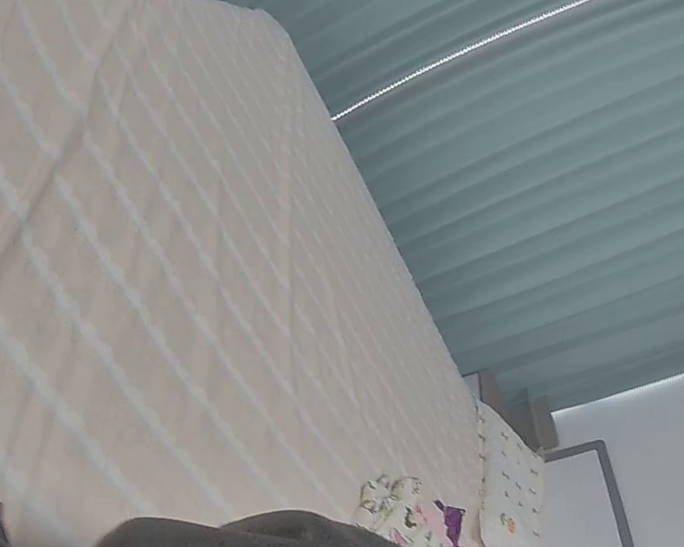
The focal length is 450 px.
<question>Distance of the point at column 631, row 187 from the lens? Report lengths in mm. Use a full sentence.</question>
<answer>The distance from the camera to the point at column 631, row 187 comes out to 1555 millimeters.</answer>
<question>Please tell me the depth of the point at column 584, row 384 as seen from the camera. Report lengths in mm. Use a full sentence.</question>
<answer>From the viewpoint of this photo, the point at column 584, row 384 is 1947 millimeters away.</answer>
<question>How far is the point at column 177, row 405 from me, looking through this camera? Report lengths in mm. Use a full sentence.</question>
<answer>The z-distance from the camera to the point at column 177, row 405 is 478 millimeters.</answer>
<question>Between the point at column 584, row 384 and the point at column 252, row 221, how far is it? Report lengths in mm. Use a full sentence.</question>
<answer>The point at column 252, row 221 and the point at column 584, row 384 are 1873 millimeters apart.</answer>
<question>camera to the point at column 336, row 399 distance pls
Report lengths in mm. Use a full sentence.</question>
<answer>From the lens, the point at column 336, row 399 is about 795 millimeters away.</answer>
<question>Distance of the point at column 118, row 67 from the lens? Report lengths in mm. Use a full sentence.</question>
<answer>Measured from the camera, the point at column 118, row 67 is 604 millimeters away.</answer>
